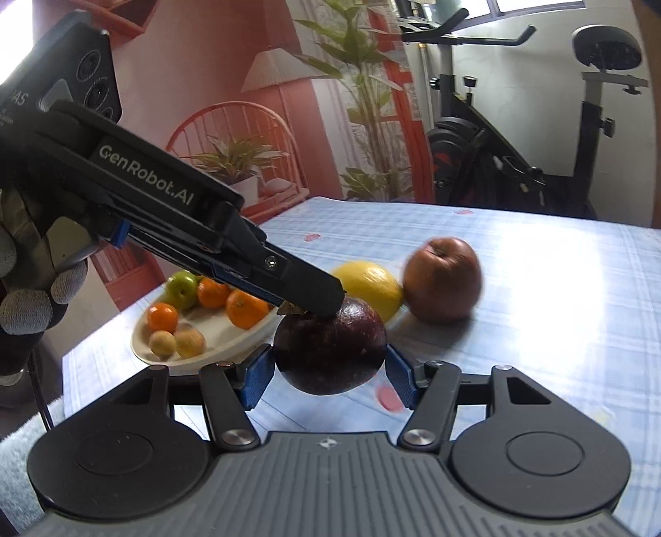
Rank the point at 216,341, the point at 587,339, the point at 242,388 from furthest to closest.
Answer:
the point at 216,341 > the point at 587,339 > the point at 242,388

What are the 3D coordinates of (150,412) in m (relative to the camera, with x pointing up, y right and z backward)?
(-0.033, -0.041, -0.059)

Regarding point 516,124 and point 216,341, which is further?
point 516,124

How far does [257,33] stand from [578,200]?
1071 millimetres

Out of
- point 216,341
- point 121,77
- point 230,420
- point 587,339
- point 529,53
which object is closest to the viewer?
point 230,420

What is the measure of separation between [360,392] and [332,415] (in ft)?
0.082

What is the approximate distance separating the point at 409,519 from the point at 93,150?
0.379 ft

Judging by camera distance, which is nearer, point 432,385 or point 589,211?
point 432,385

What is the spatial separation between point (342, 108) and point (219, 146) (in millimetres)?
411

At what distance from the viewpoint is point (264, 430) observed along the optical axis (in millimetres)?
181

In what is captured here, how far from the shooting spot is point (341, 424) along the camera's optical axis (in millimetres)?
174

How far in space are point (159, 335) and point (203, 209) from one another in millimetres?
234

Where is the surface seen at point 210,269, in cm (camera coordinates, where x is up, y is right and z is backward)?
(0.1, -6.4, -16.2)

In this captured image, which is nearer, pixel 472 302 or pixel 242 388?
pixel 242 388

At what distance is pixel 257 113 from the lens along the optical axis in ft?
2.686

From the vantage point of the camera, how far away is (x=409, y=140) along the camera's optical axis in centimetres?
102.3

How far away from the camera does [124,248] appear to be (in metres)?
0.789

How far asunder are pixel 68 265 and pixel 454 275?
225 mm

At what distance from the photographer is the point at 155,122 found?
2.329 feet

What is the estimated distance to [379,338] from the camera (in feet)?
0.418

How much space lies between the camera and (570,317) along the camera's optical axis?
181 millimetres

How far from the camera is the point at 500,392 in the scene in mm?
69

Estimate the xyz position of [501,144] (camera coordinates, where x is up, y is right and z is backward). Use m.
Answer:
(0.425, 0.584, -0.850)
